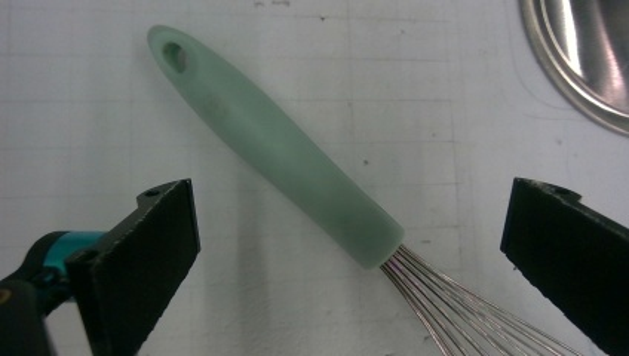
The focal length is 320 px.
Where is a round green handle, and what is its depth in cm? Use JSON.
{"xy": [232, 106], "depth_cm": 12.3}
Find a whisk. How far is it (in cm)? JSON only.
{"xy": [472, 328], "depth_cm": 14.6}
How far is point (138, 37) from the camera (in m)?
0.14
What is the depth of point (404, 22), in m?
0.15
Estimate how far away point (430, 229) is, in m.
0.15
